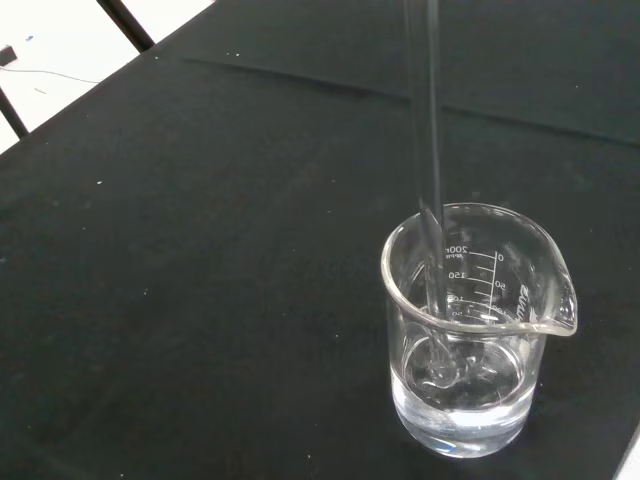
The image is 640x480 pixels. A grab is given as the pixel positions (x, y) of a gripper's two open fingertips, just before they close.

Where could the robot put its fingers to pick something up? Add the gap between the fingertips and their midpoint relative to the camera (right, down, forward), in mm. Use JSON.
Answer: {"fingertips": [[361, 296], [590, 324]], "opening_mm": 90, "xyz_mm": [60, 28, 249]}

